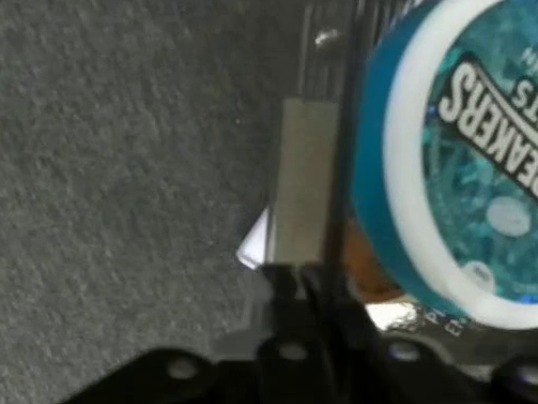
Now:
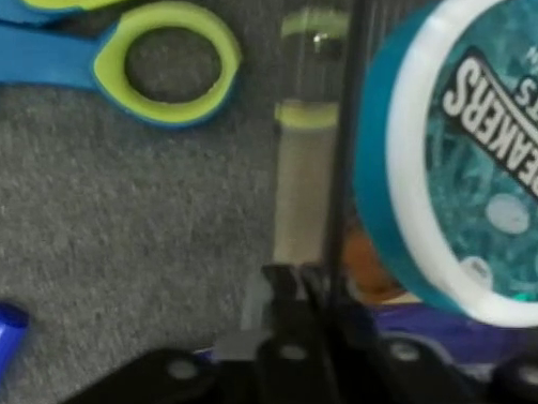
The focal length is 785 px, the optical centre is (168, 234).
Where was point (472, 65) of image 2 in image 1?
moved
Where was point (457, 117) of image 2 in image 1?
moved
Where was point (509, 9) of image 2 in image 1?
moved
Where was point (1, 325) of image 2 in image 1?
out of view
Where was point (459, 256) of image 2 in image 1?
moved
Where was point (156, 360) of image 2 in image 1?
on the gripper
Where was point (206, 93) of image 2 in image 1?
out of view
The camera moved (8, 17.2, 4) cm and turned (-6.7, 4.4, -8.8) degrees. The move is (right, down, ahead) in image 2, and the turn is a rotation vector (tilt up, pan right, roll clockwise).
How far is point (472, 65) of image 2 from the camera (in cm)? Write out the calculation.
In image 1: it moved, so can't triangulate
Depth ≈ 16.2 cm
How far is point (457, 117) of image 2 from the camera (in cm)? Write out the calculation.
In image 1: it moved, so can't triangulate
Depth ≈ 16.2 cm
